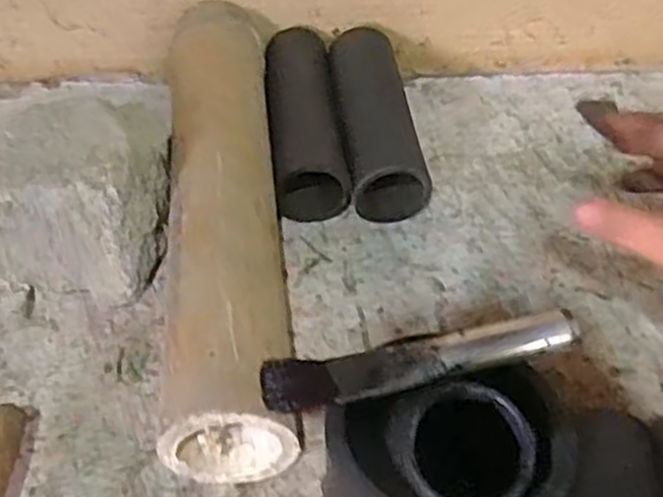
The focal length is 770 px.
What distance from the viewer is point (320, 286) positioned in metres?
0.517

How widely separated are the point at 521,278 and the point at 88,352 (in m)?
0.286

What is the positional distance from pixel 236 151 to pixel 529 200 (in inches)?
8.69

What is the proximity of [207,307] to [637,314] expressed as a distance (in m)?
0.277

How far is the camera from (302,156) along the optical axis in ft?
1.746

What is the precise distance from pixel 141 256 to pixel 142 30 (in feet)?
0.816

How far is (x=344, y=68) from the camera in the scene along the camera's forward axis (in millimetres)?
611

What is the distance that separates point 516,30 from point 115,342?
414mm

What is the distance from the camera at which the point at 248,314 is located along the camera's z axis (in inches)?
16.25

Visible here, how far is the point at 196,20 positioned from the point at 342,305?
0.260 m

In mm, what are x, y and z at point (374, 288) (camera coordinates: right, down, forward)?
(29, 27, 515)

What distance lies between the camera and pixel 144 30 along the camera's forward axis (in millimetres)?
645

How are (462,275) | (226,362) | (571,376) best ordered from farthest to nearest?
1. (462,275)
2. (571,376)
3. (226,362)

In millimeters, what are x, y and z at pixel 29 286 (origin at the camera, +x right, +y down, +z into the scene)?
(-201, 25, 507)

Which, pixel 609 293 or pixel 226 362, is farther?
pixel 609 293

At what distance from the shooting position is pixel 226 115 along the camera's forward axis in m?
0.530

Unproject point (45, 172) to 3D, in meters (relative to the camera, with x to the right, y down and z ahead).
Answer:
(-0.171, -0.046, 0.456)

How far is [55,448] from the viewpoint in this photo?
43.1cm

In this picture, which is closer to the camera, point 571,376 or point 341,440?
point 341,440

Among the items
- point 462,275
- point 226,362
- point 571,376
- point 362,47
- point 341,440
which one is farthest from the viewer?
point 362,47

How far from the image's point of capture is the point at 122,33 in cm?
64.6

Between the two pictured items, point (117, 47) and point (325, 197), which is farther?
point (117, 47)

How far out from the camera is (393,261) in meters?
0.530
